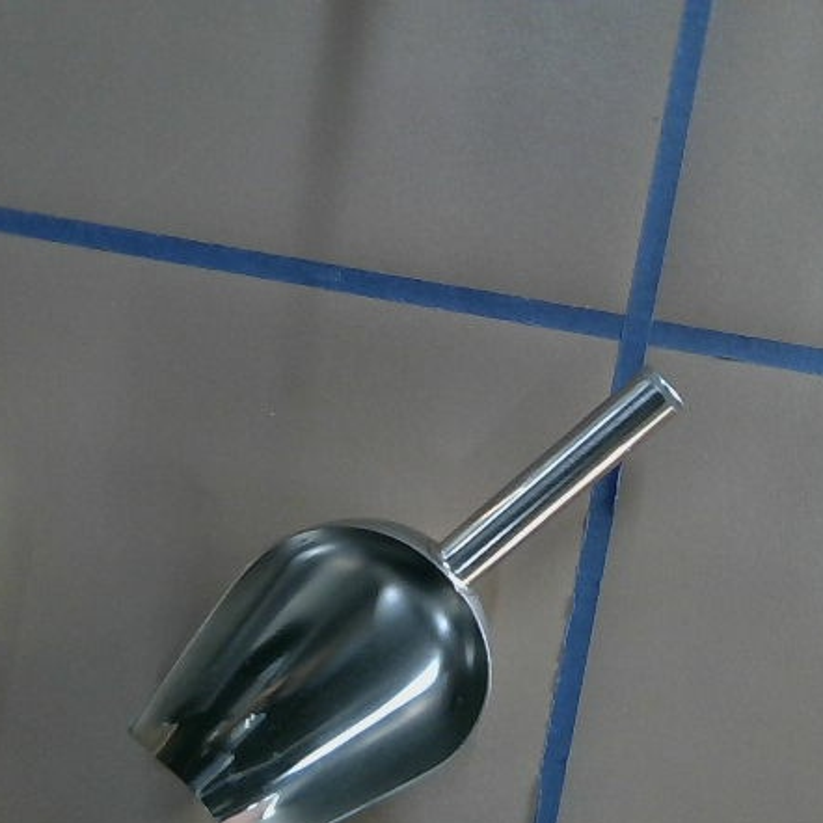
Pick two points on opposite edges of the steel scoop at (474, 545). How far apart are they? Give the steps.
Physical size ≈ 23.1 cm
Opposite edges: (200, 799), (658, 376)
Size in pixels = sqrt((658 - 200)^2 + (799 - 376)^2) = 623 px
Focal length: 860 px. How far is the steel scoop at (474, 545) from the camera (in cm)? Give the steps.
Depth = focal length * physical size / size in pixels = 860 * 23.1 / 623 = 31.9 cm
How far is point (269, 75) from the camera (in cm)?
33.3
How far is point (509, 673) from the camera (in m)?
0.338
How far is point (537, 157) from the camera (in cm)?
33.0
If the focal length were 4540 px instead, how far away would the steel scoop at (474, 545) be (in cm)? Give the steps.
Depth = focal length * physical size / size in pixels = 4540 * 23.1 / 623 = 168.3 cm
